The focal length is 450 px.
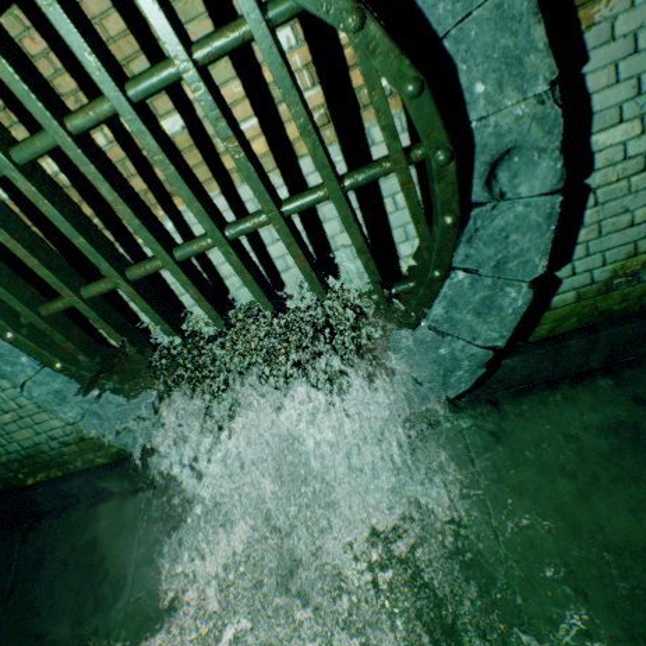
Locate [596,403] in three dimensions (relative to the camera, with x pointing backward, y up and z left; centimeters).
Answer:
(-265, -46, -156)

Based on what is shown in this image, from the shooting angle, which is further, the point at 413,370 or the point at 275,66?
the point at 413,370

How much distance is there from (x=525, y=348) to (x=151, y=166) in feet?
7.90

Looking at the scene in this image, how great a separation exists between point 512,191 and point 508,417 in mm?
1406

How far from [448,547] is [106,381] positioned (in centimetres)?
223

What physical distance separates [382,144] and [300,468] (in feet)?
7.00

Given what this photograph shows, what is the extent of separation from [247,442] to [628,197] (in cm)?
260

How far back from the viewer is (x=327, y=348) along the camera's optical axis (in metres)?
2.92

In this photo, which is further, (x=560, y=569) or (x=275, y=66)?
(x=560, y=569)

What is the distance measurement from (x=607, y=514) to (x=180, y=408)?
8.21ft

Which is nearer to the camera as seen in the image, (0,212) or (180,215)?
(0,212)

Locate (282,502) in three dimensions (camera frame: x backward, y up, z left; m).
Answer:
(-3.07, -1.21, 0.28)

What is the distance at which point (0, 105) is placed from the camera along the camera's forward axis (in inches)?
82.8

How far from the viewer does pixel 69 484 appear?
12.0 feet

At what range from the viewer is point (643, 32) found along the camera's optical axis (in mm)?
1933

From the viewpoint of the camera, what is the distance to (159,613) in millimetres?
2956

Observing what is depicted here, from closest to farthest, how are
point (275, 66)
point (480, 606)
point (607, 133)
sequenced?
point (275, 66)
point (607, 133)
point (480, 606)

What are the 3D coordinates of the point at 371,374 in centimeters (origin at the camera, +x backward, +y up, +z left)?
(-273, -31, -29)

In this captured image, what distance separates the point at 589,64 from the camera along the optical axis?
6.58 ft

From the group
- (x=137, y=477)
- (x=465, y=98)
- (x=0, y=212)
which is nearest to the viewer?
(x=465, y=98)

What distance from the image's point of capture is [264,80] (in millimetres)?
2054

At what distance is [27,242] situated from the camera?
2108 mm

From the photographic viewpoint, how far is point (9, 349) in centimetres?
268
